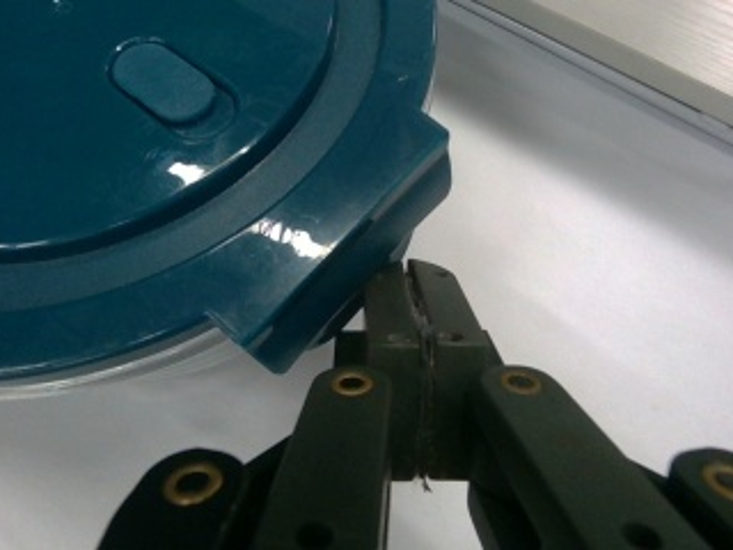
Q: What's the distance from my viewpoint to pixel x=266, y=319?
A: About 69 millimetres
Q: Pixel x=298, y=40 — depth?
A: About 92 millimetres
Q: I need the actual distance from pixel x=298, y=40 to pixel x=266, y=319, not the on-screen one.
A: About 55 millimetres
